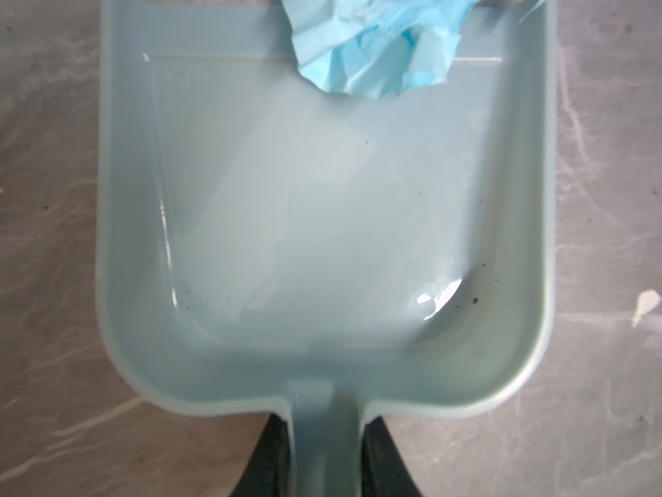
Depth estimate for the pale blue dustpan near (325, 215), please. approximately 9.4 cm
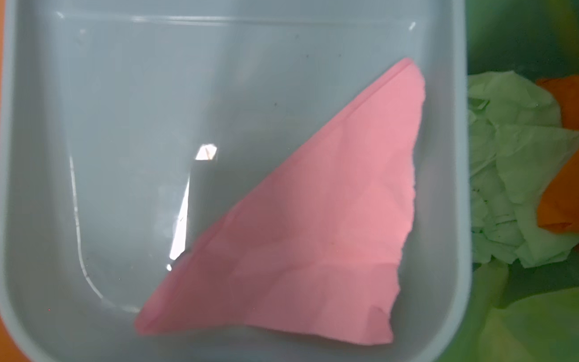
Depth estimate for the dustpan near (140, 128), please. approximately 8.9 cm
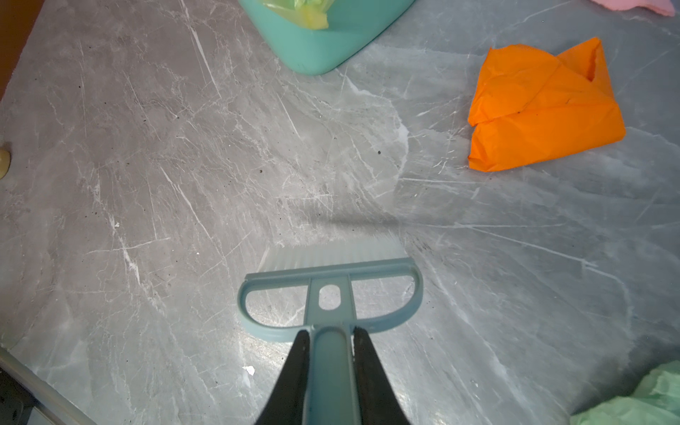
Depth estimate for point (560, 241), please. approximately 18.7 cm
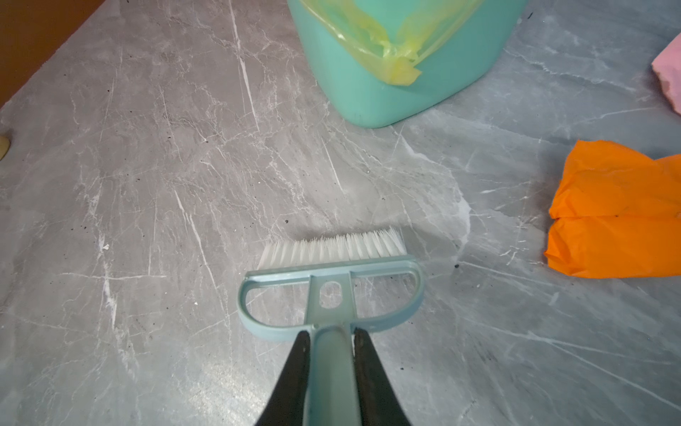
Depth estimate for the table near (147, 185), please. approximately 28.5 cm
